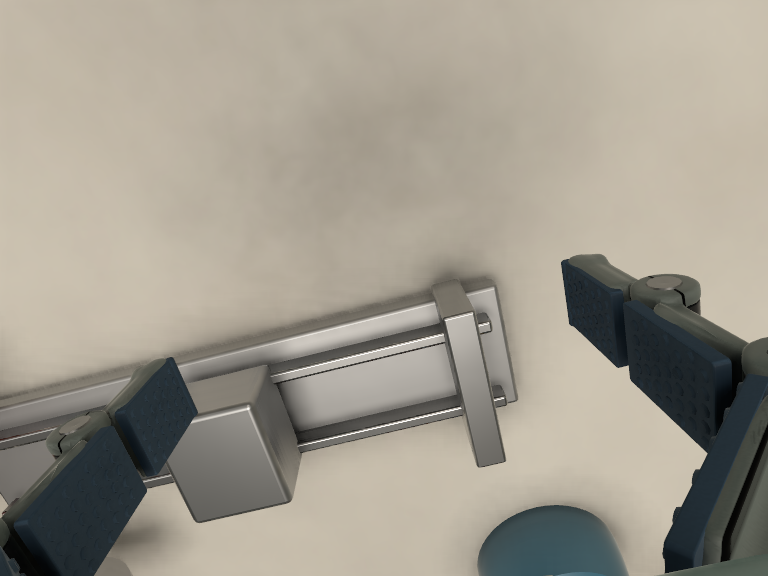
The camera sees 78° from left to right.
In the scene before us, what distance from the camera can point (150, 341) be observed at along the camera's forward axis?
1.010 ft

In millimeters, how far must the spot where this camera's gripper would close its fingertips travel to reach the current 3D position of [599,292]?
76

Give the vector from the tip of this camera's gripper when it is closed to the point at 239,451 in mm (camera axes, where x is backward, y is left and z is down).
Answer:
(-88, 73, 70)

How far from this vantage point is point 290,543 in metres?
0.367

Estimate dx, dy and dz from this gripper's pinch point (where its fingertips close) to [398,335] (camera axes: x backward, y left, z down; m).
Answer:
(-0.120, -0.013, 0.011)

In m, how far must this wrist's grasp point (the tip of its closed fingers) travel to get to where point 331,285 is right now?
0.133

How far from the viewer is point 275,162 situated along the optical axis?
273 millimetres

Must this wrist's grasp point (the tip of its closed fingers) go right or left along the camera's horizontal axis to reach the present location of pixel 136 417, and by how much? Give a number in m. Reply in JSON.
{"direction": "left", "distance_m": 0.069}

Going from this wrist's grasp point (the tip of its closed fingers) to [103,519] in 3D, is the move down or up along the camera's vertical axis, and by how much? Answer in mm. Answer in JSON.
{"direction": "down", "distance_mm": 40}

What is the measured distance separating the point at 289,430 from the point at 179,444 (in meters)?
0.065

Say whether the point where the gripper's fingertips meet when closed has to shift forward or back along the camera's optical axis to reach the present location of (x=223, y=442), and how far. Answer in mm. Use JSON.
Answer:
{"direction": "forward", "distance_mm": 85}

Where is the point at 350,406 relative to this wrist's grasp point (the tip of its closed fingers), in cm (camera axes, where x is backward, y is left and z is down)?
(-14.1, 1.7, 5.9)

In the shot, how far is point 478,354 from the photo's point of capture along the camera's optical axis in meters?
0.255

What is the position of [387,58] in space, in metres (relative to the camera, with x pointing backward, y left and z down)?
(-0.256, -0.002, -0.123)

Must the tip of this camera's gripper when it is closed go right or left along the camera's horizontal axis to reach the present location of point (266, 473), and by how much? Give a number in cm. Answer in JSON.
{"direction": "left", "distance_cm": 6.0}

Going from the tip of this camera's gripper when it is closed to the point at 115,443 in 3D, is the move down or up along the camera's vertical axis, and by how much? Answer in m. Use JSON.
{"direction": "down", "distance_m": 0.025}

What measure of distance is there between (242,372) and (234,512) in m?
0.078

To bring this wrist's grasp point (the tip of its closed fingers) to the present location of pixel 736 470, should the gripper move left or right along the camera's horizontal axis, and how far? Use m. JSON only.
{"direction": "right", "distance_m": 0.055}

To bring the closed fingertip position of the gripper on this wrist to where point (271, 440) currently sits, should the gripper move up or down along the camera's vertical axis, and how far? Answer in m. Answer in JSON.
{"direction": "down", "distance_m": 0.065}

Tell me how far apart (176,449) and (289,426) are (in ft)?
0.218
